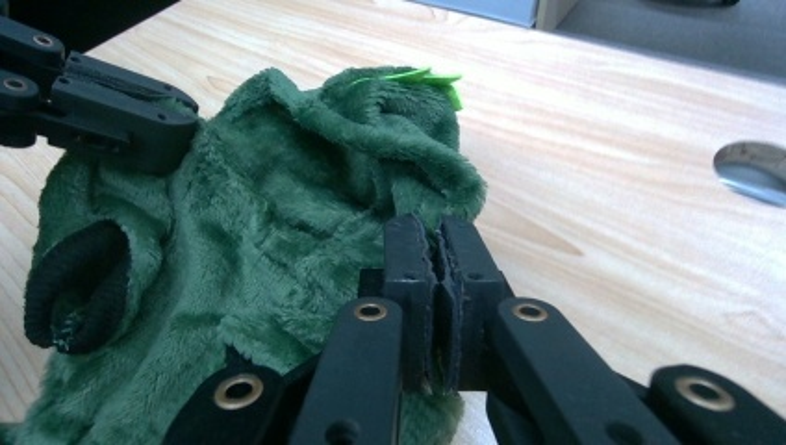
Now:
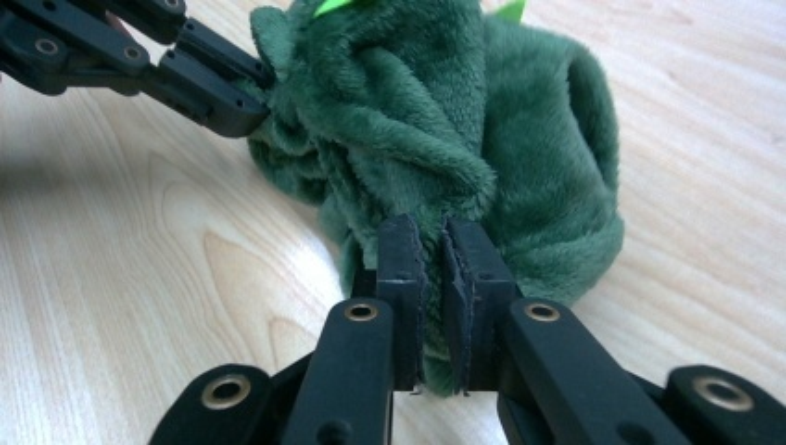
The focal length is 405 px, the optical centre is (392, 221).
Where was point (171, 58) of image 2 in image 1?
moved
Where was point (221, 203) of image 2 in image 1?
out of view
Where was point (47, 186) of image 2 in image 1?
out of view
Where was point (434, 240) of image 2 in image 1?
moved
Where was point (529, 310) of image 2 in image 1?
on the gripper
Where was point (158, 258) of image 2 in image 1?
out of view
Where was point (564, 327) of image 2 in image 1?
on the gripper
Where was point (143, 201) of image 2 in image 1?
out of view
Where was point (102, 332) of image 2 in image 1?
out of view
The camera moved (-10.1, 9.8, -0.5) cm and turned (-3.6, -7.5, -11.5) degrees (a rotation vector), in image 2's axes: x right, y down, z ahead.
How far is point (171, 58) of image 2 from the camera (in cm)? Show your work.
Match in image 1: it moved, so can't triangulate
Estimated depth ≈ 14.2 cm
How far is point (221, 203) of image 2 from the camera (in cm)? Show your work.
Match in image 1: out of view, so can't triangulate
Estimated depth ≈ 19.0 cm
